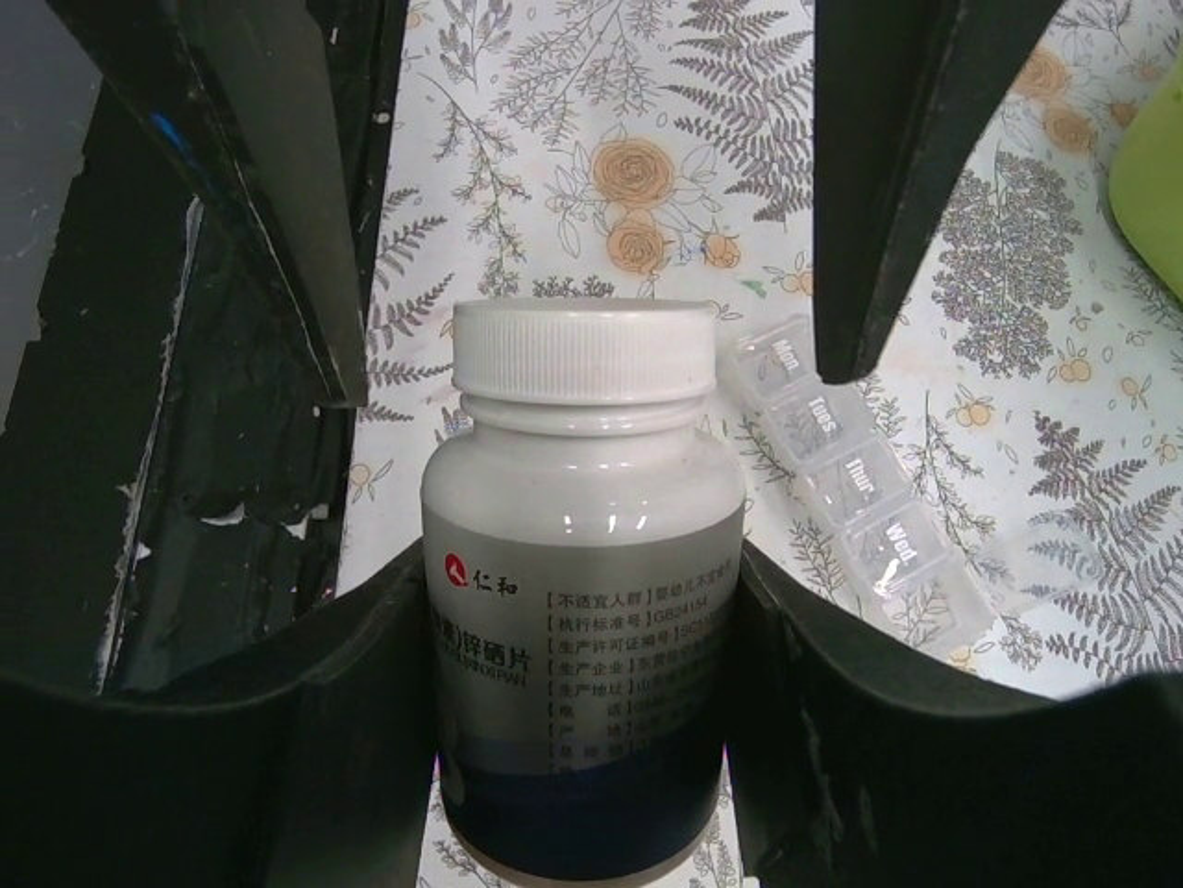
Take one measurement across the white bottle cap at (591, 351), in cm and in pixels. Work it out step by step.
Physical size: about 3.6 cm
Opposite edges: (455, 351), (714, 351)
Size in pixels = 714 - 455 = 259 px
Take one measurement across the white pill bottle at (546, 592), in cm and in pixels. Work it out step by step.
Physical size: about 4.5 cm
Opposite edges: (429, 592), (732, 592)
Size in pixels = 732 - 429 = 303 px
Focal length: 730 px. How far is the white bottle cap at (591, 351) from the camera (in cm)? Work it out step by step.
Depth = focal length * physical size / size in pixels = 730 * 3.6 / 259 = 10.1 cm
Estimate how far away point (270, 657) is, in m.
0.08
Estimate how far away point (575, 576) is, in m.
0.09
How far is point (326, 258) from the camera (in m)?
0.11
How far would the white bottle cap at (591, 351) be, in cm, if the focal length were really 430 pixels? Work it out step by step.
Depth = focal length * physical size / size in pixels = 430 * 3.6 / 259 = 6.0 cm
